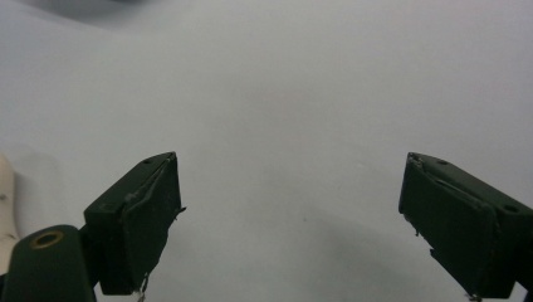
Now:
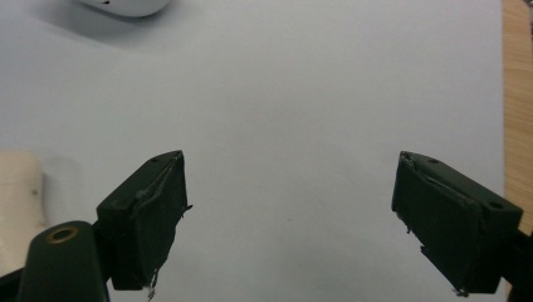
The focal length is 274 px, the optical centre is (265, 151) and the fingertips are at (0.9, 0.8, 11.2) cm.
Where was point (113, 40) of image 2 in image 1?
[98, 20]
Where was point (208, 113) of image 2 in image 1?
[203, 102]
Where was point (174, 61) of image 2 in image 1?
[165, 40]
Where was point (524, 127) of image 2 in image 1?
out of view
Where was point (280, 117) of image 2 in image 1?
[285, 104]
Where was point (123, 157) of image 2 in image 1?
[108, 153]
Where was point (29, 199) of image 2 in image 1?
out of view
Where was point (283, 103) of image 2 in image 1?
[288, 88]
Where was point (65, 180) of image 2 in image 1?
[43, 181]
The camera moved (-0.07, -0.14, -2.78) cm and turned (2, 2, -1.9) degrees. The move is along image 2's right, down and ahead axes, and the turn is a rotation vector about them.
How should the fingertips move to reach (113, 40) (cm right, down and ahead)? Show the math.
In image 1: (98, 20)
Lens distortion: small
With the camera's turn undone = (98, 20) rotated by (-2, -2, 1.9) degrees = (92, 23)
Parallax in x = 92 - 113 = -21 px
Pixels from centre = 92 - 265 = -173 px
Depth = (focal length × move right - pixels from centre × move ahead) / parallax = (274 × (-0.07) - (-173) × (-2.78)) / (-21) = (-19.18 - 480.94) / (-21) = -500.12 / (-21) = 23.8 cm
Right of the camera = (x - centre x) × depth / focal length = (113 - 265) × 23.8 / 274 = -13.2 cm
Down from the camera = (y - centre y) × depth / focal length = (40 - 151) × 23.8 / 274 = -9.6 cm
From the fingertips = (right, down, depth) - fingertips = (-13.2, -9.6, 23.8) - (0.9, 0.8, 11.2) = (-14.1, -10.4, 12.6) cm
Is that point where the fingertips would close? no
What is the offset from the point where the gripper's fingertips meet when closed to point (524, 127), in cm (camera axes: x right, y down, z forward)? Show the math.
In image 1: out of view, so can't triangulate
Depth by eye ≈ 20.4 cm
Right of the camera ≈ 19.5 cm
Down from the camera ≈ -1.8 cm
From the fingertips = (right, down, depth) - fingertips = (19.5, -1.8, 20.4) - (0.9, 0.8, 11.2) = (18.6, -2.6, 9.2) cm
Is that point where the fingertips would close? no
